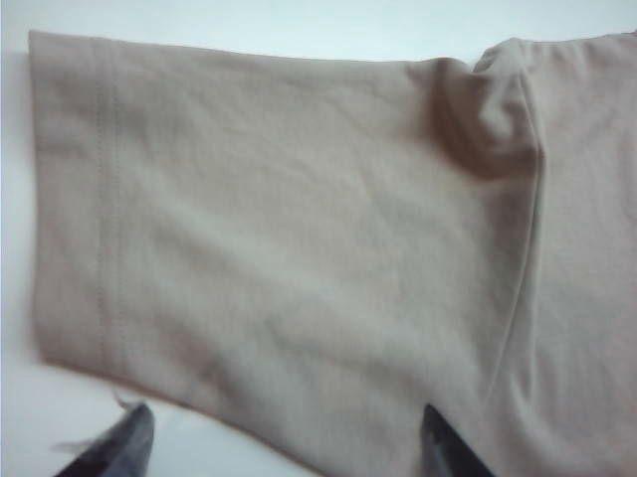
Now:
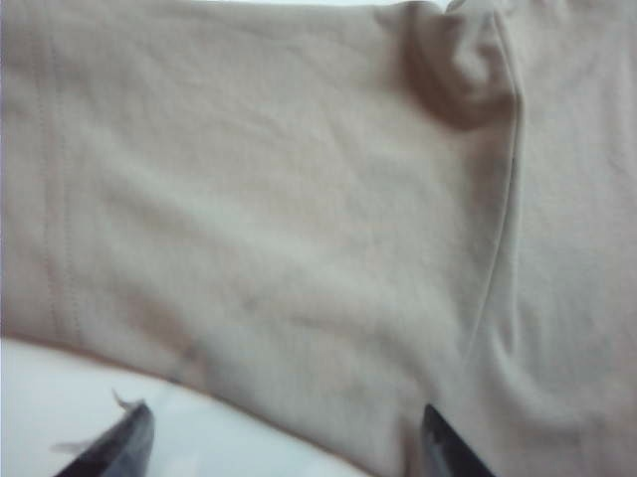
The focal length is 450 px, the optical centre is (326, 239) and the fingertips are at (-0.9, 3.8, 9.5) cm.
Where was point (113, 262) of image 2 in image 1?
[159, 297]
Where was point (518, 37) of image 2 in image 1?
[540, 92]
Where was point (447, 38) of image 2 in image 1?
[474, 96]
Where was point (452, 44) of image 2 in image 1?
[479, 101]
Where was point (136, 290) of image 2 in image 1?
[179, 325]
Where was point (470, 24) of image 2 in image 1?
[497, 84]
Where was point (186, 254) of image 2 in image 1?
[226, 292]
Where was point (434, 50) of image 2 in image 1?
[461, 105]
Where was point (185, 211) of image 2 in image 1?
[226, 250]
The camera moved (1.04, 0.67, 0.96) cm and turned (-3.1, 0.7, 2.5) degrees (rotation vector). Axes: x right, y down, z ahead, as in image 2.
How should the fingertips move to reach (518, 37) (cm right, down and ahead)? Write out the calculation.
Match in image 1: (540, 92)
Lens distortion: small
With the camera's turn undone = (540, 92) rotated by (3.1, -0.7, -2.5) degrees = (530, 56)
Disparity in y = 56 − 37 = 19 px
Pixels from centre = 56 − 239 = -183 px
Depth = (focal length × move down − pixels from centre × move ahead) ÷ disparity = (450 × 0.67 − (-183) × 0.96) ÷ 19 = (301.5 − (-175.68)) ÷ 19 = 477.18 ÷ 19 = 25.1 cm
Right of the camera ≈ 10.6 cm
Down from the camera ≈ -11.3 cm
From the fingertips = (right, down, depth) − fingertips = (10.6, -11.3, 25.1) − (-0.9, 3.8, 9.5) = (11.5, -15.1, 15.6) cm
Between the fingers? no
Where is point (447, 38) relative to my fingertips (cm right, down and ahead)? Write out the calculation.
Match in image 1: (474, 96)
Lens distortion: small
With the camera's turn undone = (474, 96) rotated by (3.1, -0.7, -2.5) degrees = (464, 63)
Disparity in y = 63 − 38 = 25 px
Pixels from centre = 63 − 239 = -176 px
Depth = (focal length × move down − pixels from centre × move ahead) ÷ disparity = (450 × 0.67 − (-176) × 0.96) ÷ 25 = (301.5 − (-168.96)) ÷ 25 = 470.46 ÷ 25 = 18.8 cm
Right of the camera = (x − centre x) × depth ÷ focal length = (447 − 326) × 18.8 ÷ 450 = 5.1 cm
Down from the camera = (y − centre y) × depth ÷ focal length = (38 − 239) × 18.8 ÷ 450 = -8.4 cm
From the fingertips = (right, down, depth) − fingertips = (5.1, -8.4, 18.8) − (-0.9, 3.8, 9.5) = (6.0, -12.2, 9.3) cm
Between the fingers? no
